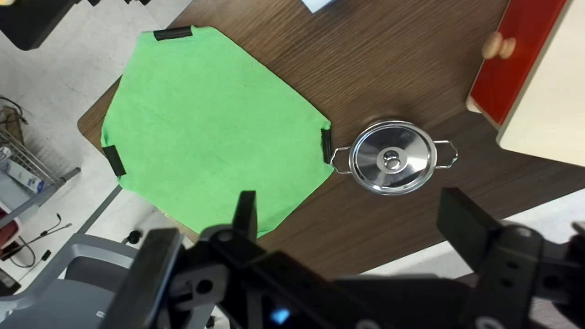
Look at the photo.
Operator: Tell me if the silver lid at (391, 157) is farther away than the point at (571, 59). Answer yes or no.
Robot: yes
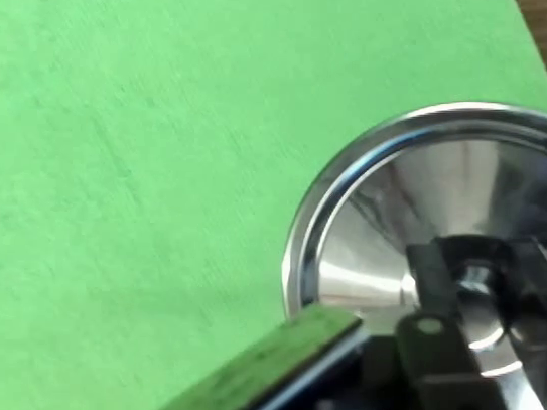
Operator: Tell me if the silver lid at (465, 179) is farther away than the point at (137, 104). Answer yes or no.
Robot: no
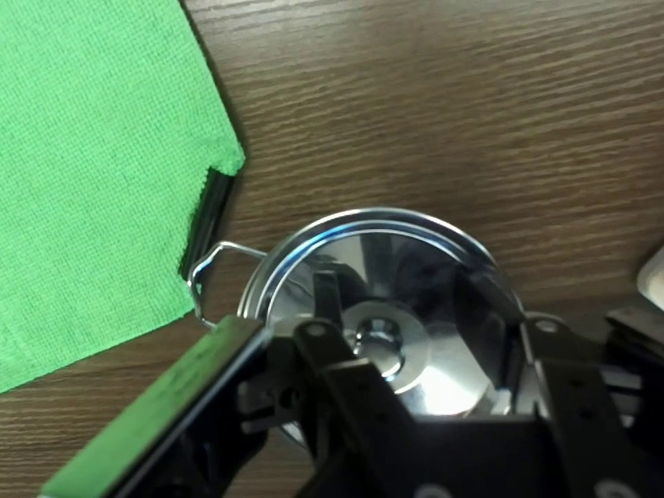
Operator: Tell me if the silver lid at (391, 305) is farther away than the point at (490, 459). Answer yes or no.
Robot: yes
